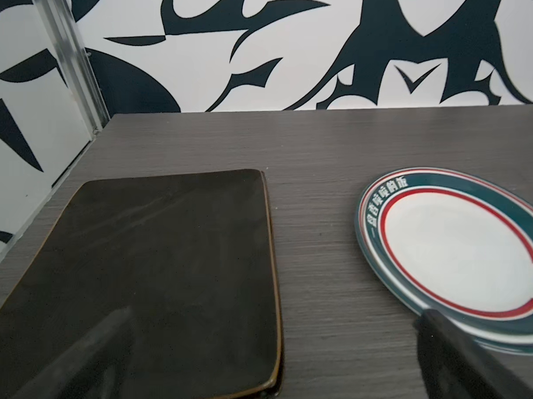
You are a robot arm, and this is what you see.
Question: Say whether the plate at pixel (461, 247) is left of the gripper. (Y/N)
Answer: N.

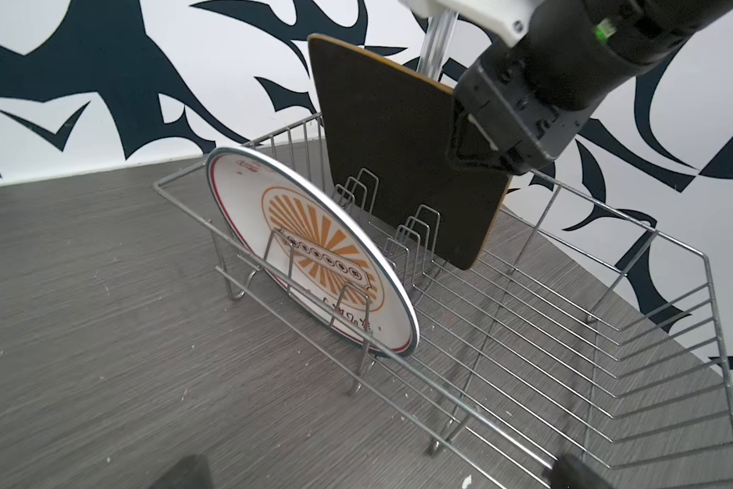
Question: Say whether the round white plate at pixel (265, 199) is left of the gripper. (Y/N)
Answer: Y.

